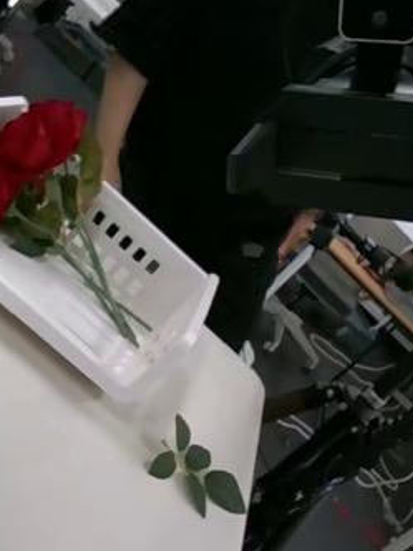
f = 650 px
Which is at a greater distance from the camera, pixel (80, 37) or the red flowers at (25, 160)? pixel (80, 37)
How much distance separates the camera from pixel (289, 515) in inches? roughly 42.9 inches
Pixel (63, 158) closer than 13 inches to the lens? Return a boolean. false
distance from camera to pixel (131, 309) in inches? roughly 36.3 inches
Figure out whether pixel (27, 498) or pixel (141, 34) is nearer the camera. pixel (27, 498)
